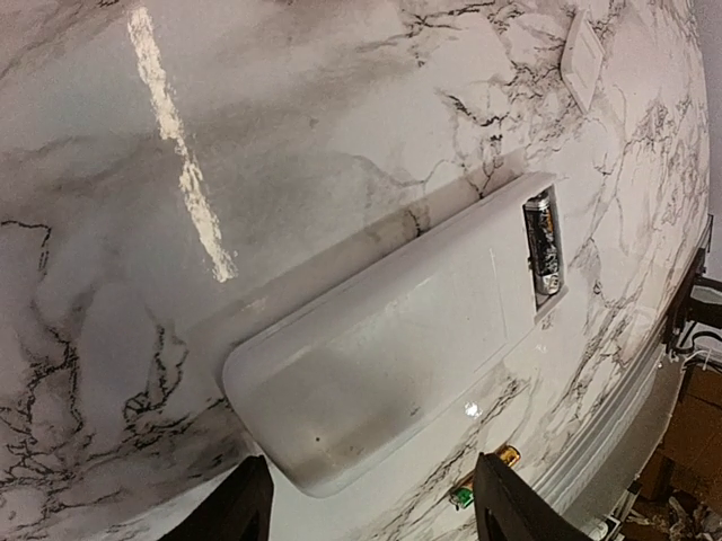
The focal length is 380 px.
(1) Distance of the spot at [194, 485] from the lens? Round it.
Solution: 9 cm
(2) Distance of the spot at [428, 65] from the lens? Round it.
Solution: 10 cm
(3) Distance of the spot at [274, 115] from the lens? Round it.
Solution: 8 cm
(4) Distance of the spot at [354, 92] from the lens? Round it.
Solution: 9 cm
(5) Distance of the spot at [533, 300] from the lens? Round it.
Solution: 13 cm
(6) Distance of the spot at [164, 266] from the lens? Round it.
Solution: 8 cm
